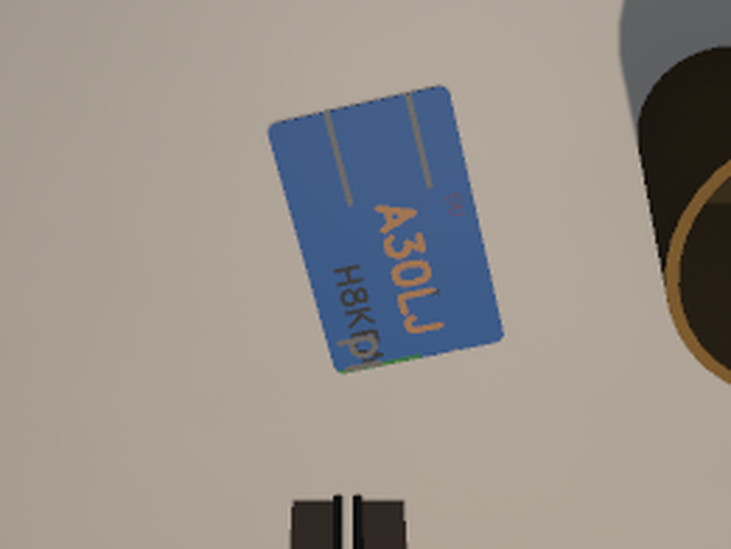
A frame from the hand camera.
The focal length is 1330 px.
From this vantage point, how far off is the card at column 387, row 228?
15.6 inches.
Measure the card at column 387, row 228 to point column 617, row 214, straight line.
2.7 inches.
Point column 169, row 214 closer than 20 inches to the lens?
Yes.
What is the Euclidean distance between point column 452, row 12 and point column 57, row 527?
8.5 inches.
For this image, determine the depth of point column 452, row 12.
14.4 inches.
